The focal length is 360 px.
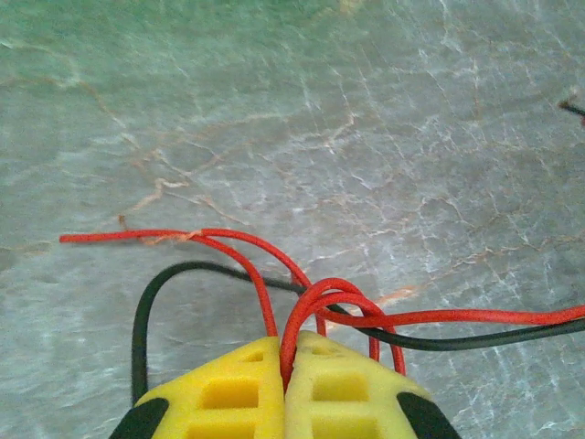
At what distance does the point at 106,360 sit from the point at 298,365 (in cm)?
11.5

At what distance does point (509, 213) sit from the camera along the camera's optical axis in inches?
7.91

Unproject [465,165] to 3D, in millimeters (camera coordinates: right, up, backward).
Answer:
(100, 31, -202)

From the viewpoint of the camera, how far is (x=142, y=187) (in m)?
0.17

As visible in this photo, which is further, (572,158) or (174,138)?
(572,158)

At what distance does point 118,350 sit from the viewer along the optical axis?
0.503 feet

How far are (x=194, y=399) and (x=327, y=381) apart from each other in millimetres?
26

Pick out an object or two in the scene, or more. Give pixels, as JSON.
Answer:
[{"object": "cables", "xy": [320, 293]}]

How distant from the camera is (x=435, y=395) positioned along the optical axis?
0.17m

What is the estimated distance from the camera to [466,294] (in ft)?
0.61

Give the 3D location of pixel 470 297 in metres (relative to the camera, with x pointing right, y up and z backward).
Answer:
(0.095, -0.040, -0.187)

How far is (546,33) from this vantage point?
9.13 inches

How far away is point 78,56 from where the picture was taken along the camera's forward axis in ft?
0.57

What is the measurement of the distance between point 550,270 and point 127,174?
0.23 meters

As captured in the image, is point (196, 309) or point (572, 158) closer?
point (196, 309)

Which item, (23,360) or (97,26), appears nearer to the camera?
(23,360)

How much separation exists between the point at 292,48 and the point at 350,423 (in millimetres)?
188

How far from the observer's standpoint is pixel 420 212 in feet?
0.63
